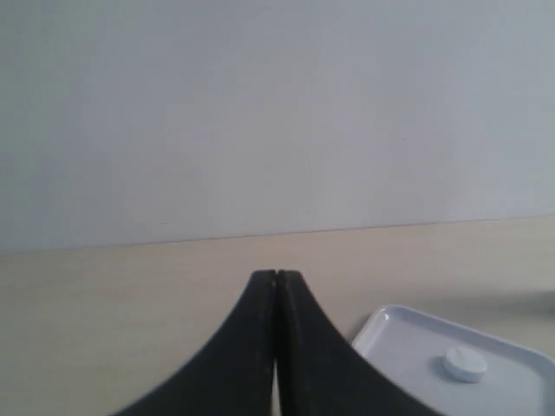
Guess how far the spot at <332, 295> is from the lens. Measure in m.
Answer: 0.569 meters
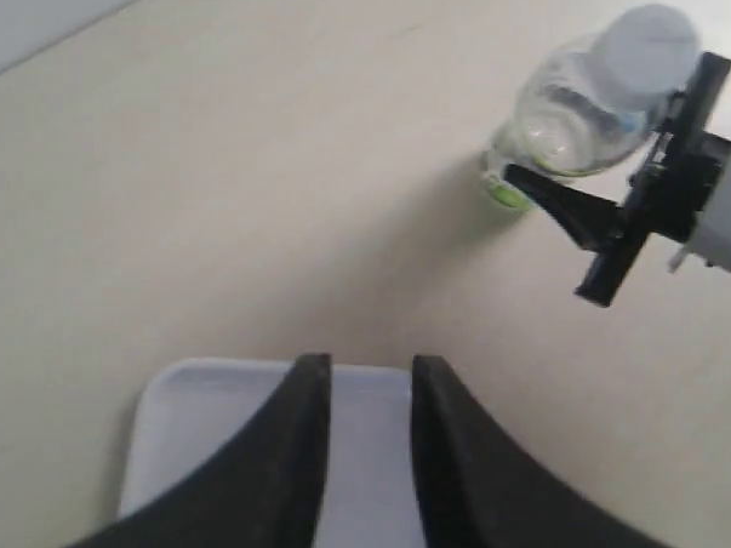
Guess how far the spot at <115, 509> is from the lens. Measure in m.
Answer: 0.068 meters
